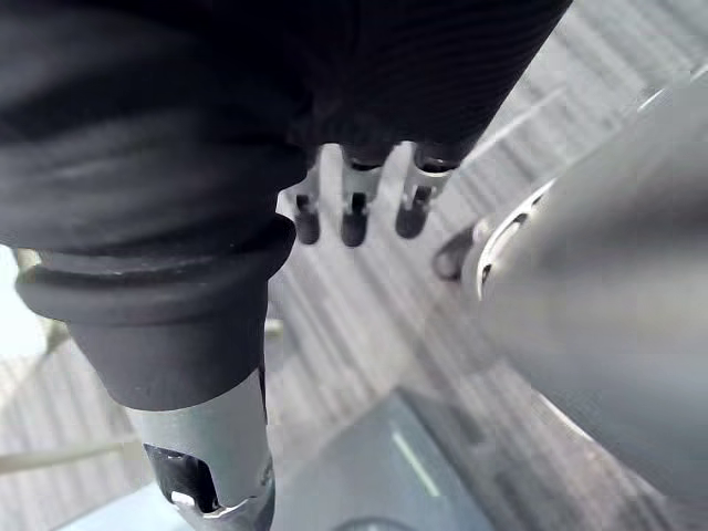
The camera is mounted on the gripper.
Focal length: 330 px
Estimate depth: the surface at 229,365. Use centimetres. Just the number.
6.4
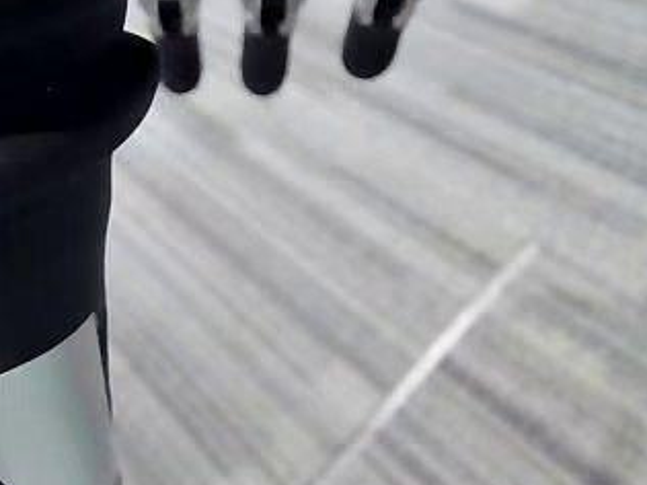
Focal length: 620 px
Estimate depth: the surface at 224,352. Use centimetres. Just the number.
55.8
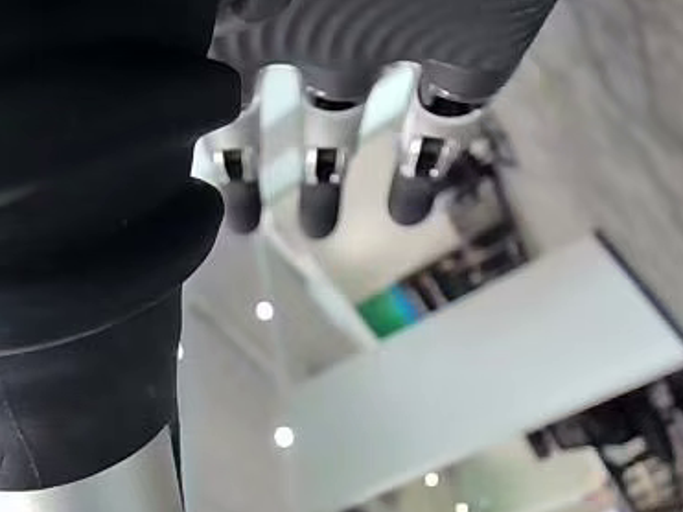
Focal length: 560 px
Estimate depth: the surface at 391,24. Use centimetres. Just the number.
13.8
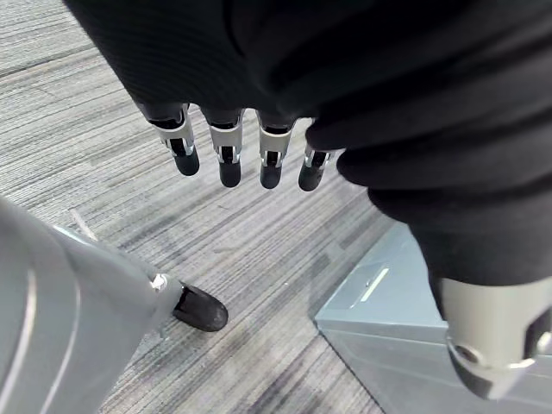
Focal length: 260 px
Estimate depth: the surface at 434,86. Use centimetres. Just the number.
4.6
